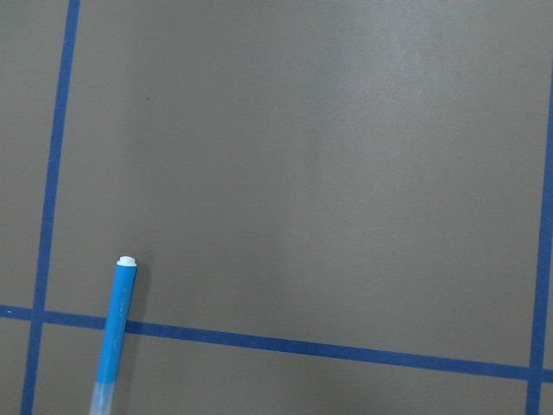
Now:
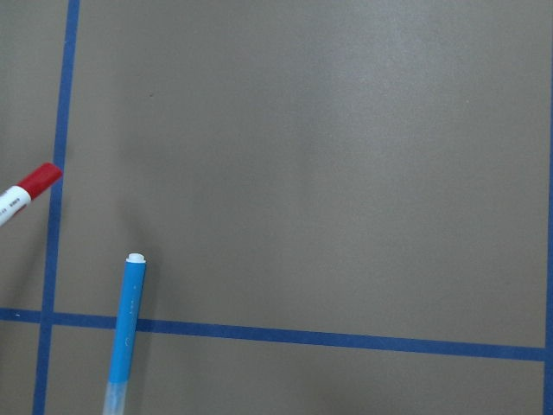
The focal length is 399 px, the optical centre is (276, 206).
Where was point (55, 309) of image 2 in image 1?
[46, 308]
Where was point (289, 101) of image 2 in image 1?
[286, 110]
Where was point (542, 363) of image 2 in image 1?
[525, 382]
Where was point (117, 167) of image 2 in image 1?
[112, 169]
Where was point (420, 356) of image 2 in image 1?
[404, 370]
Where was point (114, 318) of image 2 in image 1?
[104, 319]
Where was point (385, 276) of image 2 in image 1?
[374, 289]
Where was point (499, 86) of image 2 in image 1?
[497, 104]
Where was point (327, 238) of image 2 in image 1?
[318, 248]
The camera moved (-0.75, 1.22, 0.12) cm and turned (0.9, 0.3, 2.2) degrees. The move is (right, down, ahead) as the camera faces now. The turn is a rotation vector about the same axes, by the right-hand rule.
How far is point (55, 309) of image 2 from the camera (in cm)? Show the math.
Same point in image 1: (46, 308)
Lens distortion: small
Corrected for the turn = (46, 308) rotated by (-0.9, -0.3, -2.2) degrees = (46, 324)
Shift in y = 324 - 309 = 15 px
Pixels from centre = 324 - 206 = 118 px
Depth = (focal length * move down - pixels from centre * move ahead) / shift = (399 * 1.22 - 118 * 0.12) / 15 = (486.78 - 14.16) / 15 = 472.62 / 15 = 31.5 cm
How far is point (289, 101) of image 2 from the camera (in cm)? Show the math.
Same point in image 1: (286, 110)
Lens distortion: small
Corrected for the turn = (286, 110) rotated by (-0.9, -0.3, -2.2) degrees = (280, 116)
Shift in y = 116 - 101 = 15 px
Pixels from centre = 116 - 206 = -90 px
Depth = (focal length * move down - pixels from centre * move ahead) / shift = (399 * 1.22 - (-90) * 0.12) / 15 = (486.78 - (-10.8)) / 15 = 497.58 / 15 = 33.2 cm
